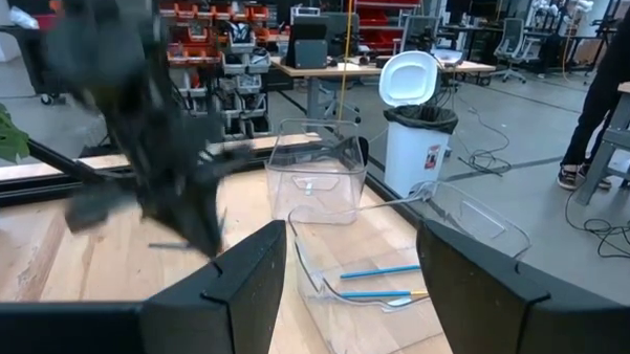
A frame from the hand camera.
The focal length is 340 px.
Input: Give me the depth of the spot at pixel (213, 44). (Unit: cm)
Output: Around 217.0 cm.
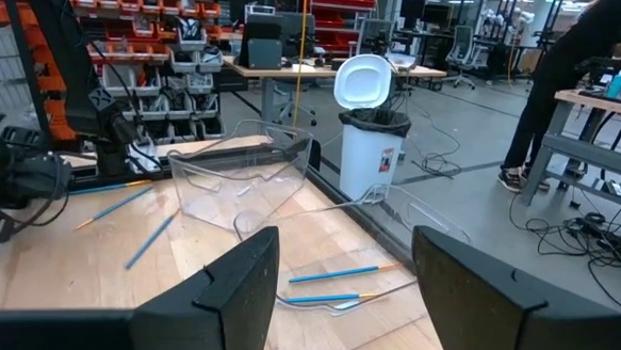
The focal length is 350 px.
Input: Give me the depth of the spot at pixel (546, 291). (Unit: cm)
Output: Around 6.3 cm.
